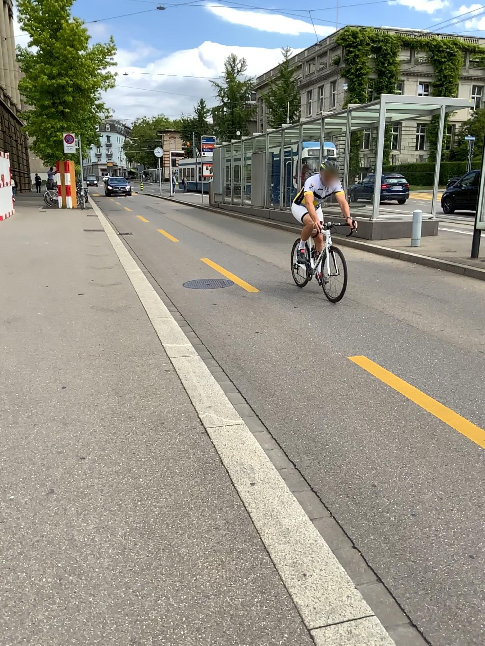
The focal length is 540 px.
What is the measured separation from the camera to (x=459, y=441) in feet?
10.1

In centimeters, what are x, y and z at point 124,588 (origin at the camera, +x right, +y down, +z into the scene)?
(-42, 93, 186)

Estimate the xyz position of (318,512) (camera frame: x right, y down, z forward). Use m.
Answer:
(0.35, 0.89, 2.50)

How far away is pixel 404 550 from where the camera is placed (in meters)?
2.23

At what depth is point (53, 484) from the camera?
247 centimetres

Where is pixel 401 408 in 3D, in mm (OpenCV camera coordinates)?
(1039, 577, 3525)

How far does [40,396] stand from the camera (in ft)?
11.3

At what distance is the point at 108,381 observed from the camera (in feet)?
12.3

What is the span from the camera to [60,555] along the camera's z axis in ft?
6.63

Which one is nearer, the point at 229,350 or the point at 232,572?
the point at 232,572

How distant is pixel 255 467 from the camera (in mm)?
2713

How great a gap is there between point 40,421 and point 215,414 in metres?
1.01

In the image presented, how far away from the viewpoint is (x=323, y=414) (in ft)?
11.5

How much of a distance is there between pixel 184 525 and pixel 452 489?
1329 mm

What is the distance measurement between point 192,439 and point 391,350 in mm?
2385

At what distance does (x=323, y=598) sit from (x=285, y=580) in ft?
0.49

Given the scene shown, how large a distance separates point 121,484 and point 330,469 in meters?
1.09

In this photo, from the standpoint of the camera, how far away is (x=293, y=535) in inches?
86.1

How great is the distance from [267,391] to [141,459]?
1390 millimetres
